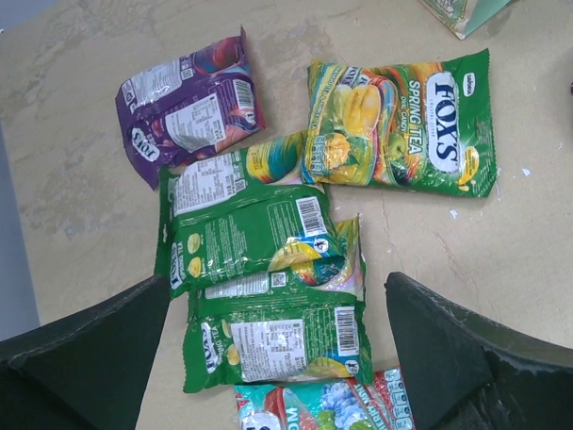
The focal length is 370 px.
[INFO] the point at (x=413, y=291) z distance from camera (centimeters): 11.9
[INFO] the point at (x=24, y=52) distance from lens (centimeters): 48.2
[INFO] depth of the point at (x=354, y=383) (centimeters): 27.5
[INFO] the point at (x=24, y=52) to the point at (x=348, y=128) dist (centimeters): 44.8
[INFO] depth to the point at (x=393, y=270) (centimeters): 31.2
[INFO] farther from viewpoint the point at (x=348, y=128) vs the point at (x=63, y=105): point at (x=63, y=105)
